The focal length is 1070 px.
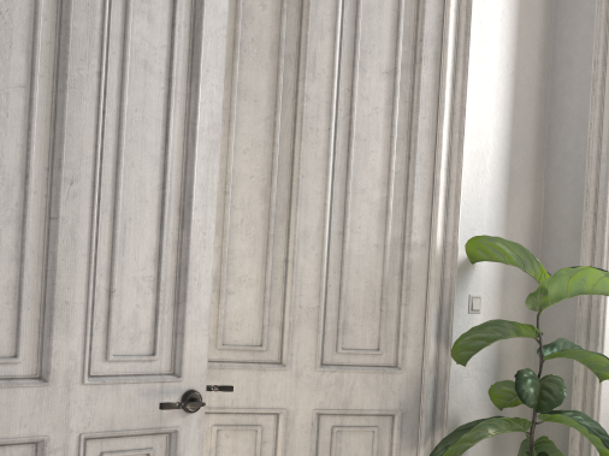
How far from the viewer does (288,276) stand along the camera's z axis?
165 inches

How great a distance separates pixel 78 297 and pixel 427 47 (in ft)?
6.09

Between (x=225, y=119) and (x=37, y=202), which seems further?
(x=225, y=119)

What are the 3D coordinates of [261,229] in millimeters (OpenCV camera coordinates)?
(-167, 6, 4161)

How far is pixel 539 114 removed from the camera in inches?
189

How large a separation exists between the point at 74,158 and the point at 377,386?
1.64 m

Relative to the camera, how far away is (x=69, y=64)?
129 inches

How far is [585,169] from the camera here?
4.67m

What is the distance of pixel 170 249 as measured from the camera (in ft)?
11.7

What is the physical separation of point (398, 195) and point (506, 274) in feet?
2.25

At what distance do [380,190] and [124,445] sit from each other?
151cm

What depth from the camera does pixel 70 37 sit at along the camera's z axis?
10.8 ft

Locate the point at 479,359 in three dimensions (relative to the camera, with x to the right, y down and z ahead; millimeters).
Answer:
(752, 564, 4560)

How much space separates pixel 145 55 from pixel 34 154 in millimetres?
521

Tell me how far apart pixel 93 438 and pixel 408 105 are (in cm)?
188

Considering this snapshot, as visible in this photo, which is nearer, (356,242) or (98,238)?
(98,238)

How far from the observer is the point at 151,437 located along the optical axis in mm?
3519

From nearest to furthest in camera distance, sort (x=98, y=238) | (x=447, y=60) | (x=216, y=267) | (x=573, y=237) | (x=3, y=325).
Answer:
(x=3, y=325), (x=98, y=238), (x=216, y=267), (x=447, y=60), (x=573, y=237)

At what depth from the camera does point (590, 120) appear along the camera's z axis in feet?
15.2

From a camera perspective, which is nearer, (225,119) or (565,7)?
(225,119)

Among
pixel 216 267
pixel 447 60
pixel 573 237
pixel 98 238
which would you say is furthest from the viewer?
pixel 573 237

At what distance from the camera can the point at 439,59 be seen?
438cm

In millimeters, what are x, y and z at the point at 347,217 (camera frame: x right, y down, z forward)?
(170, -42, 4258)
